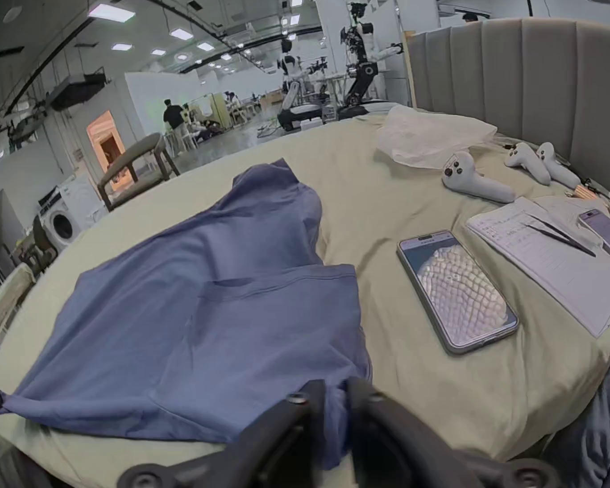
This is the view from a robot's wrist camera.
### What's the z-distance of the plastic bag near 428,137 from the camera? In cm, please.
44.6 cm

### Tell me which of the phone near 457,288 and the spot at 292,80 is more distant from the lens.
The spot at 292,80

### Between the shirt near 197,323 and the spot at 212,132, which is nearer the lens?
The shirt near 197,323

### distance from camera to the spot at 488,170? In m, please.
0.395 m

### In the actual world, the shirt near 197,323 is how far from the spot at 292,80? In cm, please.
423.4 cm

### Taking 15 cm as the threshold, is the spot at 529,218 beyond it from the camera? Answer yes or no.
Yes

